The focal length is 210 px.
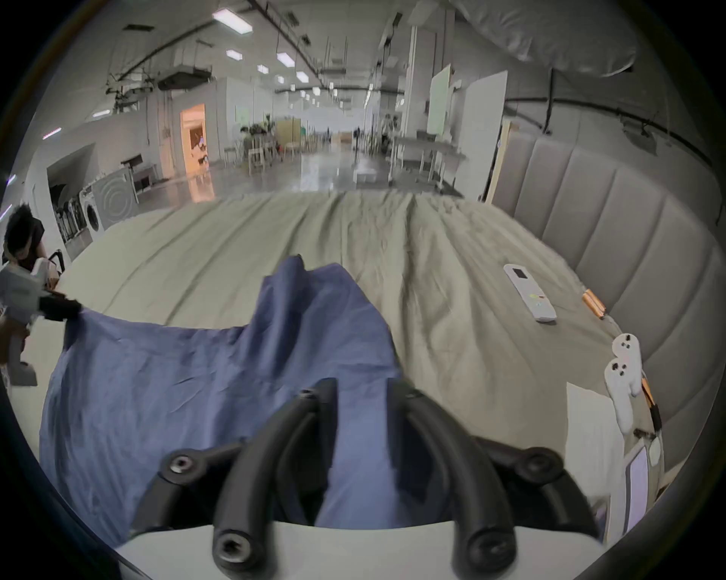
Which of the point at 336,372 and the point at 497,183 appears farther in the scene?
the point at 497,183

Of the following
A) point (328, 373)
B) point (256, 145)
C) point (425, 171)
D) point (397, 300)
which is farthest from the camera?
point (256, 145)

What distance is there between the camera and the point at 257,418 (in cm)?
15.1

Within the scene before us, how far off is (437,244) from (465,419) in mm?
338

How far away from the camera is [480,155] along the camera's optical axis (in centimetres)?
197.7

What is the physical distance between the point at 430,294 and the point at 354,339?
0.456 feet

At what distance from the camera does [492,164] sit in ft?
5.779

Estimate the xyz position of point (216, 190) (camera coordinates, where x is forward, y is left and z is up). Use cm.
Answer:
(278.0, 243.5, 166.1)

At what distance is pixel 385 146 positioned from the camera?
5396 millimetres

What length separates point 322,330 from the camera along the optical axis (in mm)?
235

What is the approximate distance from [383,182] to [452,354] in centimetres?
311.4

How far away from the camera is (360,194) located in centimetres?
66.7

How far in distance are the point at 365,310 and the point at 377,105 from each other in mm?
6935

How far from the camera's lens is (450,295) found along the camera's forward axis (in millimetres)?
302

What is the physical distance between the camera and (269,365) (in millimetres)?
193

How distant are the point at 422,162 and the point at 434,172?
0.403 meters

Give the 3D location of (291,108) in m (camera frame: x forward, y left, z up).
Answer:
(4.540, 2.094, 5.299)

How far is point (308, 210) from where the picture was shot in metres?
0.530

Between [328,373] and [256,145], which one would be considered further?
[256,145]

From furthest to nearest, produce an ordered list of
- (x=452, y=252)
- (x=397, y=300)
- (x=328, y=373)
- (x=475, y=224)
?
(x=475, y=224), (x=452, y=252), (x=397, y=300), (x=328, y=373)

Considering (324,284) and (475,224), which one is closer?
(324,284)

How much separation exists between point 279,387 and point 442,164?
395.8cm

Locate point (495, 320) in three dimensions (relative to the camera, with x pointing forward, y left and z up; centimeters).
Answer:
(26.8, -18.9, -4.3)
